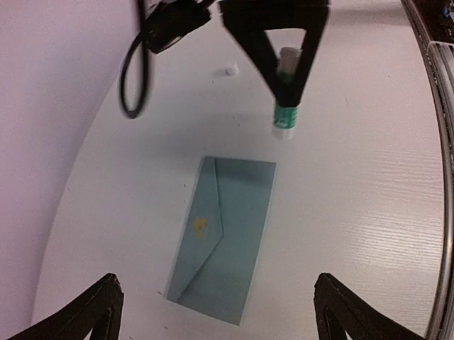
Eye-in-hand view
Input: Swiping on a touchscreen showing this image from the envelope at 213,270 straight over to the glue stick at 284,120, would the swipe go left or right?
Output: right
Input: If the envelope at 213,270 is pushed straight away from the glue stick at 284,120, which way does the envelope at 213,270 slide in the image, right or left?
Output: left
